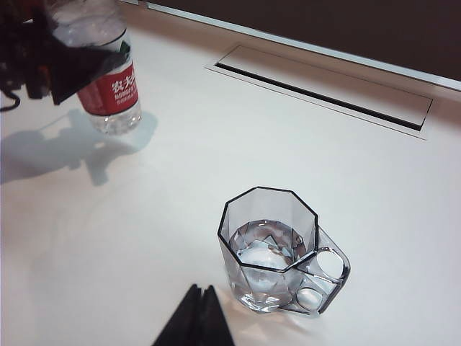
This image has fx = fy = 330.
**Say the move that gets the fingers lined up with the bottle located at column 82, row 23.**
13.9 cm left and 3.9 cm up, roughly.

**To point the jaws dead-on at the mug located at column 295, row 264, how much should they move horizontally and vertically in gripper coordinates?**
It's 5.1 cm right and 10.0 cm down in the gripper's frame.

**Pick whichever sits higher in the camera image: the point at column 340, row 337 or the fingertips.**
The fingertips are higher in the camera image.

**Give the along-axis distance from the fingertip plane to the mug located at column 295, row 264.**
About 10.7 cm along the axis.

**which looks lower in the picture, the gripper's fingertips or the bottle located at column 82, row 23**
The gripper's fingertips are lower in the picture.

